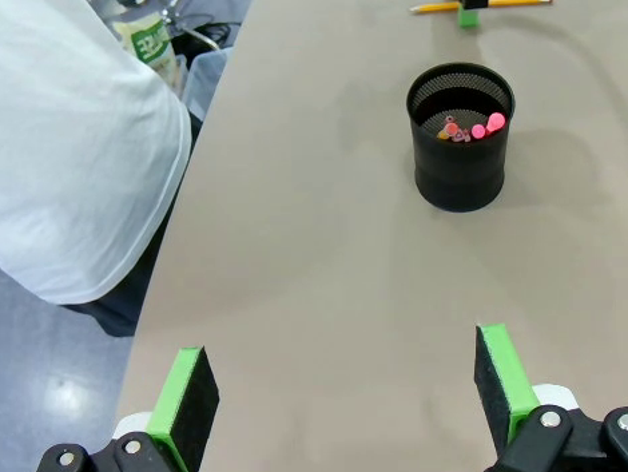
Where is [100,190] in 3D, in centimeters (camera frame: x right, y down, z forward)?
(-25.6, -5.2, 54.3)

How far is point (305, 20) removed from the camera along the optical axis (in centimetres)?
58.3

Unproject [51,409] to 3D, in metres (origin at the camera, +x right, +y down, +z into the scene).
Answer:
(-0.940, 0.626, 1.485)

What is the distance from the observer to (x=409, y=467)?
32.8 centimetres

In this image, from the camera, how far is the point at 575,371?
1.070ft

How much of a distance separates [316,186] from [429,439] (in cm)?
25.0

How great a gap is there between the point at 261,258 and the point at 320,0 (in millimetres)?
374

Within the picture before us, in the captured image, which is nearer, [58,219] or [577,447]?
[577,447]

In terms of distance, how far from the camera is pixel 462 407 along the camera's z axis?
339 millimetres

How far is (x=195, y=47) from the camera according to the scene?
6.598ft

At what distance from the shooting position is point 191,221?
1.566 feet

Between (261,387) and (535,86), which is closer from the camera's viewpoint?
(261,387)

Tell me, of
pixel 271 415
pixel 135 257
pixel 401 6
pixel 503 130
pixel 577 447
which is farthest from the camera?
pixel 135 257

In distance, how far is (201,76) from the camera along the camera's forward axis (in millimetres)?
1815

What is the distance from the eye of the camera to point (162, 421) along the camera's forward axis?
0.373 feet

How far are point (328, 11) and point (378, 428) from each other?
49.7 cm

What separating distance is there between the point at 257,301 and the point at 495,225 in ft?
0.712

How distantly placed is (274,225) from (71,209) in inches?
10.10

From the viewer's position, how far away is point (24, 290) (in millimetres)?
1752

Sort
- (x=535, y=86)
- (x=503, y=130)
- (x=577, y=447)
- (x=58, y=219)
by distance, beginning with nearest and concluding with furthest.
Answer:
(x=577, y=447) → (x=503, y=130) → (x=535, y=86) → (x=58, y=219)

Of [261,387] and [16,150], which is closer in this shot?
[261,387]

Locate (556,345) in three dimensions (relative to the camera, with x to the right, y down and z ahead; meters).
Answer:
(0.187, 0.087, 0.338)

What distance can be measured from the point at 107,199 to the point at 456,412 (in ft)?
1.490
